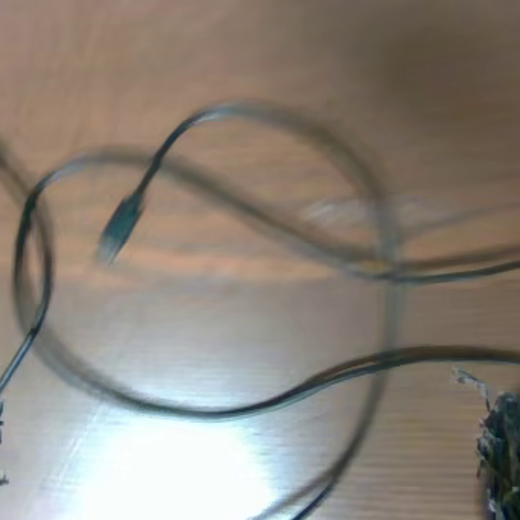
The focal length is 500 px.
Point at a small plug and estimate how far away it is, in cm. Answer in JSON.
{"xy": [123, 221], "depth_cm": 31.9}
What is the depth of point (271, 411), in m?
0.305
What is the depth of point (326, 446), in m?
0.301
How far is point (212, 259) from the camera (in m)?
0.311
